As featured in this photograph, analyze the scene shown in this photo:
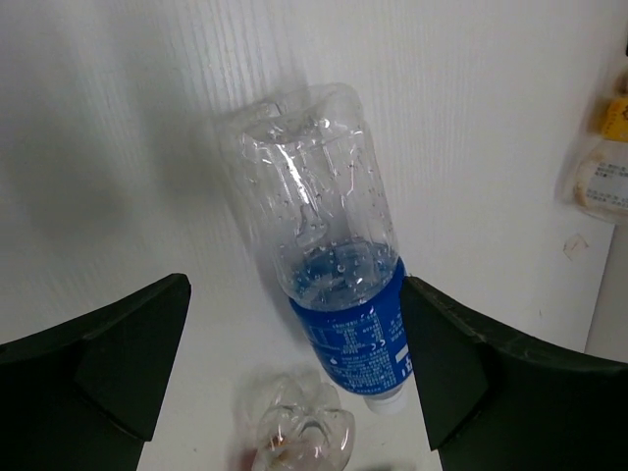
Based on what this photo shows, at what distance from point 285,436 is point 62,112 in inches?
9.36

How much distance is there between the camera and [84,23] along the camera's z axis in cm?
14.8

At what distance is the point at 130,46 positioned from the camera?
0.157m

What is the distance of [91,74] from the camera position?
15.6cm

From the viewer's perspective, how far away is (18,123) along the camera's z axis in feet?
0.500

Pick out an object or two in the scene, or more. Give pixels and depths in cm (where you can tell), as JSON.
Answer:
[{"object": "table", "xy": [119, 147], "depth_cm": 17.0}, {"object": "blue-label bottle", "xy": [334, 255]}]

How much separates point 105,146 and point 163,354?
9.8cm

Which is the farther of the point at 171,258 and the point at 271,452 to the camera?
the point at 271,452

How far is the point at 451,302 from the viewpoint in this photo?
112mm

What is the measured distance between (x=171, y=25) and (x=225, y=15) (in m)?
0.023

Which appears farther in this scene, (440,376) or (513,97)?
(513,97)

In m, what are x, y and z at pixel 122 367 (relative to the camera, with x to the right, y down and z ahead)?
(-0.048, 0.033, 0.098)

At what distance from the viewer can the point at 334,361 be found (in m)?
0.202

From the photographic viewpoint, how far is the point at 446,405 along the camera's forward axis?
0.099 metres

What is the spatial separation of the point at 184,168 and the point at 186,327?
90 millimetres

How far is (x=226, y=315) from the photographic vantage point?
224 mm

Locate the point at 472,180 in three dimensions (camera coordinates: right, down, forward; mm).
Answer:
(111, -40, 257)

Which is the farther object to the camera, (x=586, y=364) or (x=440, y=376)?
(x=440, y=376)
